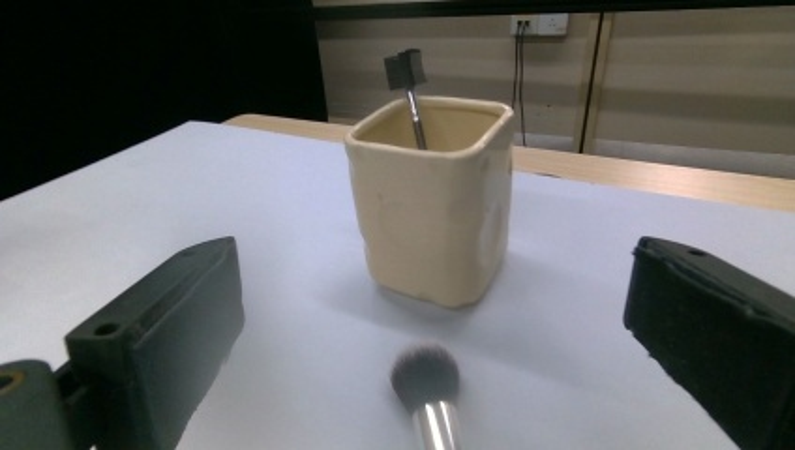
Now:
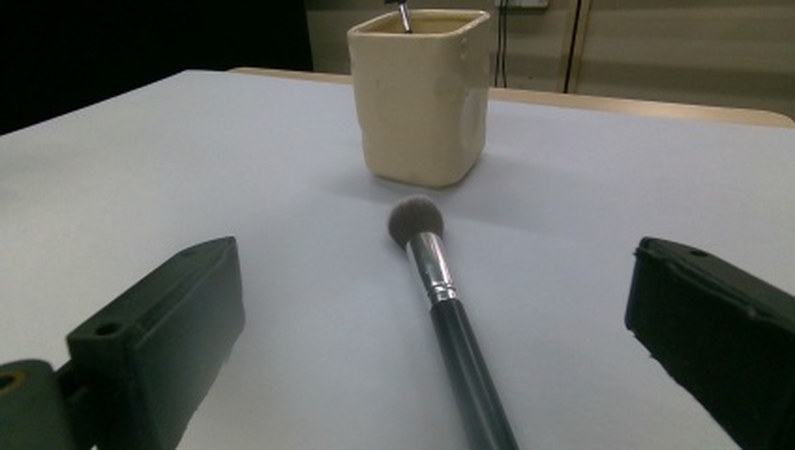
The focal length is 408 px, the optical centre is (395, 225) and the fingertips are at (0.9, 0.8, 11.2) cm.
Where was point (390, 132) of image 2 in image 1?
[396, 248]
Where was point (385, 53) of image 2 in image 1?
[388, 168]
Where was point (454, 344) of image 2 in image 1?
out of view
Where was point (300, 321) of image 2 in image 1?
out of view
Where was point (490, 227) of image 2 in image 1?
[515, 374]
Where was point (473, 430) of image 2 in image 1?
out of view
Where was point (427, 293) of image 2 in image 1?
out of view
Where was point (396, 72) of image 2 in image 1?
[402, 189]
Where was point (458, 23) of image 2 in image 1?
[476, 117]
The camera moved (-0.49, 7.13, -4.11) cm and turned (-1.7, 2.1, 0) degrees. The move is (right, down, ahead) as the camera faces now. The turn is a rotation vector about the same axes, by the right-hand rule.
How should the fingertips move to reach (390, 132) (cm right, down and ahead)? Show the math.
Same point in image 1: (396, 248)
Lens distortion: small
With the camera's turn undone = (396, 248) rotated by (1.7, -2.1, 0) degrees = (381, 236)
Shift in y = 236 - 132 = 104 px
Pixels from centre = 236 - 225 = 11 px
Depth = (focal length × move down - pixels from centre × move ahead) / shift = (408 × 7.13 - 11 × (-4.11)) / 104 = (2909.04 - (-45.21)) / 104 = 2954.25 / 104 = 28.4 cm
Right of the camera = (x - centre x) × depth / focal length = (390 - 395) × 28.4 / 408 = -0.3 cm
Down from the camera = (y - centre y) × depth / focal length = (132 - 225) × 28.4 / 408 = -6.5 cm
Offset = (right, down, depth) - fingertips = (-0.3, -6.5, 28.4) - (0.9, 0.8, 11.2) = (-1.2, -7.3, 17.2) cm
Between the fingers? no
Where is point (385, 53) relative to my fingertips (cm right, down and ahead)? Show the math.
Same point in image 1: (388, 168)
Lens distortion: small
With the camera's turn undone = (388, 168) rotated by (1.7, -2.1, 0) degrees = (373, 156)
Shift in y = 156 - 53 = 103 px
Pixels from centre = 156 - 225 = -69 px
Depth = (focal length × move down - pixels from centre × move ahead) / shift = (408 × 7.13 - (-69) × (-4.11)) / 103 = (2909.04 - 283.59) / 103 = 2625.45 / 103 = 25.5 cm
Right of the camera = (x - centre x) × depth / focal length = (385 - 395) × 25.5 / 408 = -0.6 cm
Down from the camera = (y - centre y) × depth / focal length = (53 - 225) × 25.5 / 408 = -10.8 cm
Offset = (right, down, depth) - fingertips = (-0.6, -10.8, 25.5) - (0.9, 0.8, 11.2) = (-1.5, -11.6, 14.3) cm
Between the fingers? no
